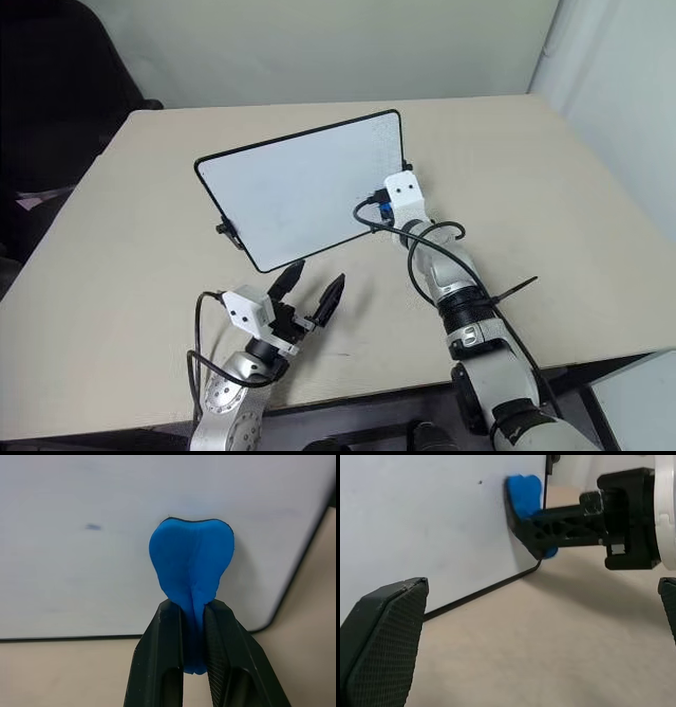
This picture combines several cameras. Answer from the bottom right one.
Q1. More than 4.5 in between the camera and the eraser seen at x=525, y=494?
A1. yes

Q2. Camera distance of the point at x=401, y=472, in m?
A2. 0.168 m

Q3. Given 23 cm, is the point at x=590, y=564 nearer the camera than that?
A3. no

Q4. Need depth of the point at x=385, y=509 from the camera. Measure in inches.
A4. 6.5 in

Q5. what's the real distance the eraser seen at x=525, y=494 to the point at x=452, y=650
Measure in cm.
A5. 11.9 cm

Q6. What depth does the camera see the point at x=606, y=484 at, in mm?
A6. 200 mm

